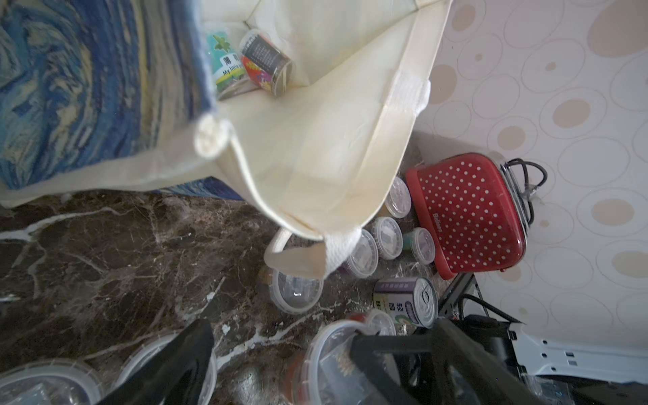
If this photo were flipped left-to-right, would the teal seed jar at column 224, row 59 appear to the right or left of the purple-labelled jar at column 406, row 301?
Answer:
Right.
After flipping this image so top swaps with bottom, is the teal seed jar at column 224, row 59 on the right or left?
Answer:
Left.
